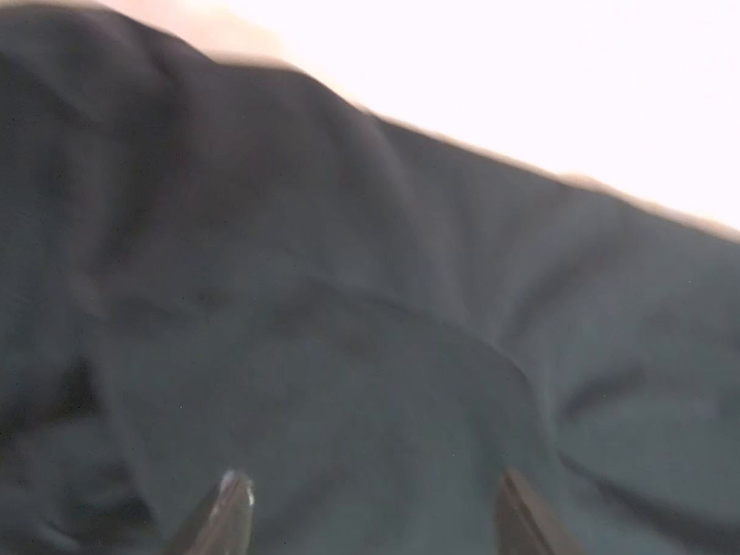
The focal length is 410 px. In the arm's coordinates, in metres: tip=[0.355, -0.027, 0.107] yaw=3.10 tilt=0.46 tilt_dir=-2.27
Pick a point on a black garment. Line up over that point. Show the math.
Black garment: at (252, 282)
Going straight down, the gripper lands at: (304, 359)
Error right in the picture ≈ -0.022 m
Error up in the picture ≈ 0.034 m
Picture right, in the arm's axes = (cos(yaw), sin(yaw)) = (cos(3.10), sin(3.10)) = (-0.999, 0.042)
Picture up, in the arm's axes = (-sin(yaw), cos(yaw)) = (-0.042, -0.999)
Move = error right × picture right + error up × picture up = -0.022 × (-0.999, 0.042) + 0.034 × (-0.042, -0.999) = (0.021, -0.035) m
Target = tip + move = (0.355, -0.027) + (0.021, -0.035) = (0.376, -0.062) m
Distance to move = √(0.021² + (-0.035)²) = 0.041 m
Lined up to begin with (within 0.02 m)? 0.041 ≥ 0.02, so no
